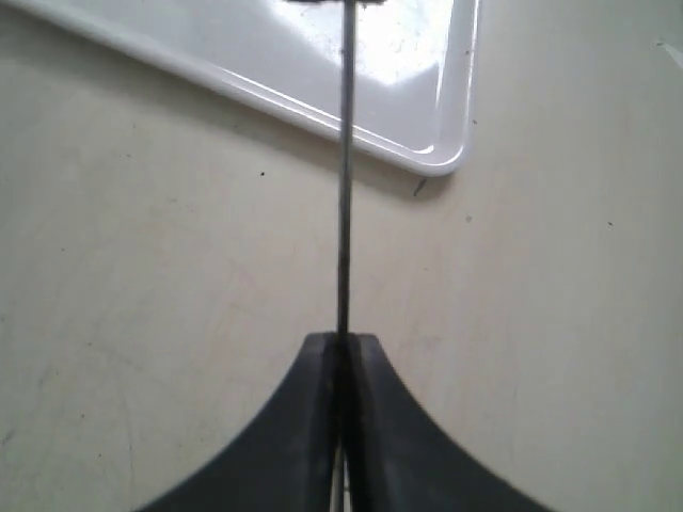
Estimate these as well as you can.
point (505, 412) vs point (132, 298) farther: Point (505, 412).
distance from camera to point (528, 49): 364 mm.
d(point (111, 366), point (528, 49)): 325 mm.
point-to-point distance point (505, 412)–point (132, 298): 171 mm.
true distance point (647, 459) to point (351, 392): 245 mm.
point (351, 392) distance from lens: 94 mm.
closer one (point (111, 366), point (647, 459)): Point (111, 366).
